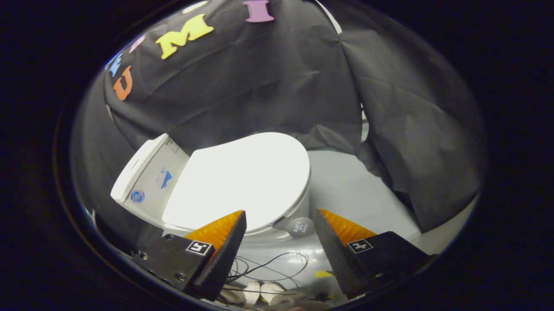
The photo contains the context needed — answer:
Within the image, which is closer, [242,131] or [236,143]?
[236,143]

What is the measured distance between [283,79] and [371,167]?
0.793 m

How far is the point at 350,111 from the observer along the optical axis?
2.443ft

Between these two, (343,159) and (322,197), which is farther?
(343,159)

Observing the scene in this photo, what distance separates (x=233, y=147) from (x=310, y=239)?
526 mm

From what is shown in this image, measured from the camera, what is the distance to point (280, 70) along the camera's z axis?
667 millimetres

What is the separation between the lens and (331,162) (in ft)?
2.761

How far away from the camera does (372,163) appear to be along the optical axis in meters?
0.681

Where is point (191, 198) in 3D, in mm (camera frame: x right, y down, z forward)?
(-253, 132, 317)

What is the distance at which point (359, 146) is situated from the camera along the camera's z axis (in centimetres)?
83.3

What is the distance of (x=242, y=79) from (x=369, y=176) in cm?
97.7

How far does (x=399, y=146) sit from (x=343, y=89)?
492mm

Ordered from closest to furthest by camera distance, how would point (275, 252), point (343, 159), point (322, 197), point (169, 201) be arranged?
1. point (169, 201)
2. point (275, 252)
3. point (322, 197)
4. point (343, 159)

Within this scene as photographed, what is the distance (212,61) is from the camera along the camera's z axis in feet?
1.783

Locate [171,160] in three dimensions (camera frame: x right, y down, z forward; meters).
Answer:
(-0.427, 0.016, 0.416)

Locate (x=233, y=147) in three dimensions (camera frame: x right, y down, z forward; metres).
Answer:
(-0.151, -0.035, 0.422)

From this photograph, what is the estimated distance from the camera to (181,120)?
81.1 cm

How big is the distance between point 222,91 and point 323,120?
0.689 metres

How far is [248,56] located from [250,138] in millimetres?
617

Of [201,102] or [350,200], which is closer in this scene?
[350,200]

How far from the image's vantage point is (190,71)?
546 millimetres

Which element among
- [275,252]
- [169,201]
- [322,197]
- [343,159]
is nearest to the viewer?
[169,201]

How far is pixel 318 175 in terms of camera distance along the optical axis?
78.3cm
